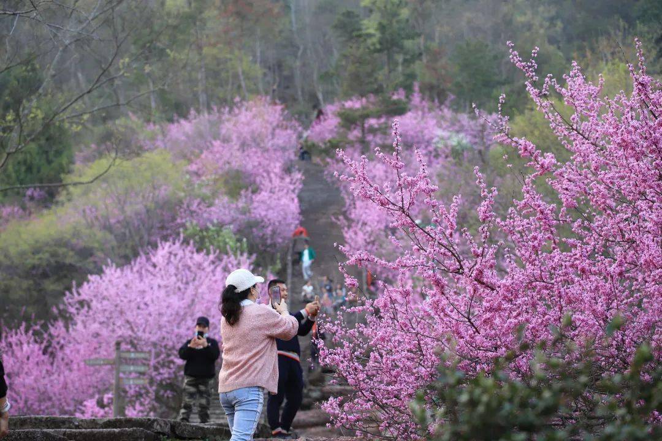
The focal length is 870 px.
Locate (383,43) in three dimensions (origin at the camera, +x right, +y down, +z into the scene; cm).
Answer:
(268, -903, 4456)

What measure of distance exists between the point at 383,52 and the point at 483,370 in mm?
41779

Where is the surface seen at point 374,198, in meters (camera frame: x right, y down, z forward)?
(0.33, -0.16, 6.59)

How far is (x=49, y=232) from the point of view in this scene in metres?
30.4

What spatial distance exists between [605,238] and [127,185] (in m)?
25.8

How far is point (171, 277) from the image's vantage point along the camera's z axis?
21.8 metres

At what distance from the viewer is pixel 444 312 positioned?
6.61m

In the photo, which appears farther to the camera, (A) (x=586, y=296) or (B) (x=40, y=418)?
(B) (x=40, y=418)

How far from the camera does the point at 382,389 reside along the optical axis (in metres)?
6.84

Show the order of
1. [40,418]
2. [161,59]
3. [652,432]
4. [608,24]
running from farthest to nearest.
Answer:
[608,24] > [161,59] > [40,418] > [652,432]

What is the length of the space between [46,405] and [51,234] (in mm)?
9322

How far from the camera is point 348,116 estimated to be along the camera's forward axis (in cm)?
3728

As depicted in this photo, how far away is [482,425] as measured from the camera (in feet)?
11.9

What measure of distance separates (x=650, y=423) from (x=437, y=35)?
54.2 metres

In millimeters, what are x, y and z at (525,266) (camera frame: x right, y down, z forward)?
(1527, 364, 6867)

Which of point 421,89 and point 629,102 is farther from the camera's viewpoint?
point 421,89

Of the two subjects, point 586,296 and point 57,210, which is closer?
point 586,296

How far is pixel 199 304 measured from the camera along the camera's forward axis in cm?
2088

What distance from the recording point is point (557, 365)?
12.2 feet

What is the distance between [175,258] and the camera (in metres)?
25.7

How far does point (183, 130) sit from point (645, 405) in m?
41.6

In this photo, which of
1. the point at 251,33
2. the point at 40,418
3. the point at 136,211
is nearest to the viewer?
the point at 40,418

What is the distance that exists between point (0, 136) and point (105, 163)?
2068 cm
